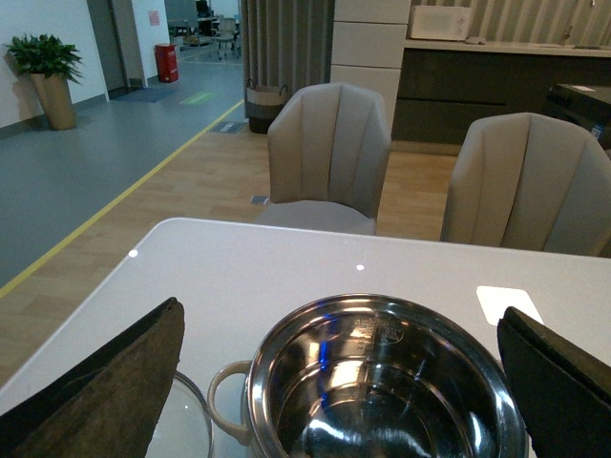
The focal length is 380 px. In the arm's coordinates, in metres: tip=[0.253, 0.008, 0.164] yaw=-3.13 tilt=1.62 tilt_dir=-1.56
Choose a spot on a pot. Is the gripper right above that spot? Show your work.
Pot: at (359, 374)
Where the gripper would land: below the picture
Gap right in the picture: about 0.062 m
Gap up in the picture: about 0.233 m
Picture right, in the arm's axes = (cos(yaw), sin(yaw)) = (cos(-3.13), sin(-3.13)) = (-1.000, -0.012)
Picture up, in the arm's axes = (-sin(yaw), cos(yaw)) = (0.012, -1.000)
Move = gap right * picture right + gap up * picture up = 0.062 * (-1.000, -0.012) + 0.233 * (0.012, -1.000) = (-0.059, -0.234) m
New position = tip + move = (0.253, 0.008) + (-0.059, -0.234) = (0.194, -0.226) m
Distance to move = sqrt((-0.059)^2 + (-0.234)^2) = 0.241 m
Lined up (within 0.02 m)? 0.241 >= 0.02, so no
